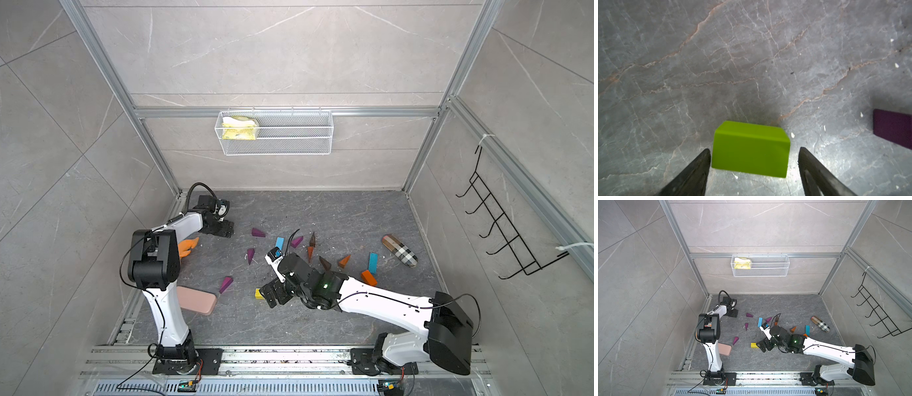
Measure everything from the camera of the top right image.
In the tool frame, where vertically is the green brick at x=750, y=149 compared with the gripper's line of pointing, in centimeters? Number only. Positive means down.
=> -1.8
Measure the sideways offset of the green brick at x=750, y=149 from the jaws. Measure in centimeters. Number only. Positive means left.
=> +0.3
